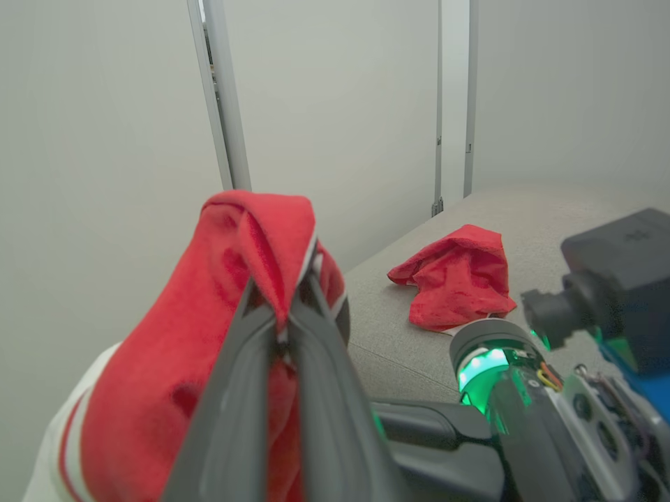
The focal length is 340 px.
**Question:** which is deeper the cushion at (x=396, y=348) or the spot at pixel (x=665, y=95)
a. the spot at pixel (x=665, y=95)
b. the cushion at (x=396, y=348)
**Answer:** a

**Question:** For this image, determine the depth of the spot at pixel (x=372, y=284).
a. 311 millimetres
b. 641 millimetres
**Answer:** b

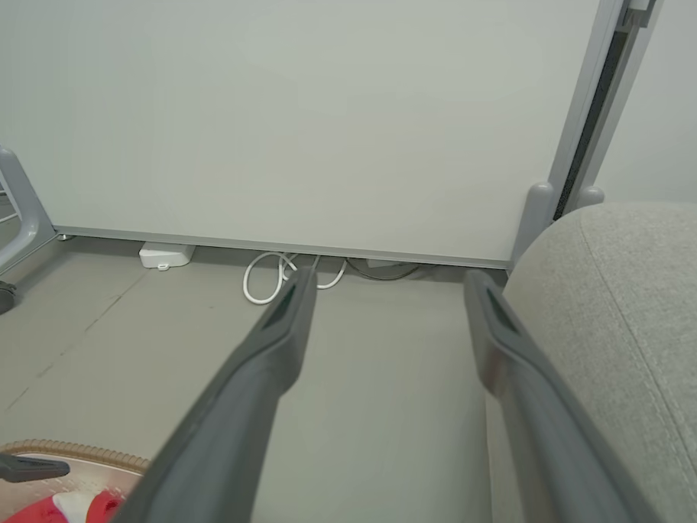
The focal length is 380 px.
**Question:** which is deeper the spot at pixel (x=458, y=511) or the spot at pixel (x=97, y=110)
a. the spot at pixel (x=458, y=511)
b. the spot at pixel (x=97, y=110)
**Answer:** b

**Question:** For this image, determine the depth of the pale panel at (x=290, y=104).
a. 1060 millimetres
b. 575 millimetres
c. 311 millimetres
**Answer:** b

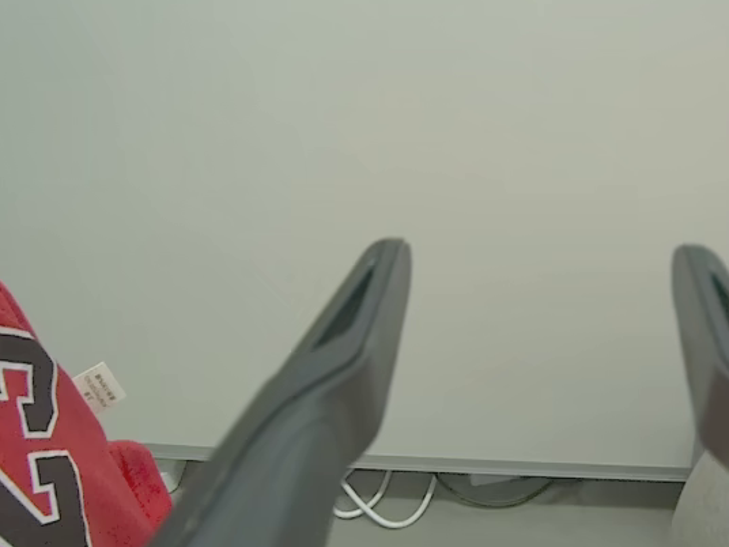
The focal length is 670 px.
**Question:** which is deeper the spot at pixel (x=117, y=82) or the spot at pixel (x=373, y=493)
a. the spot at pixel (x=373, y=493)
b. the spot at pixel (x=117, y=82)
**Answer:** a

**Question:** For this image, determine the depth of the spot at pixel (x=327, y=412).
a. 20 millimetres
b. 32 millimetres
c. 52 millimetres
d. 83 millimetres
**Answer:** d

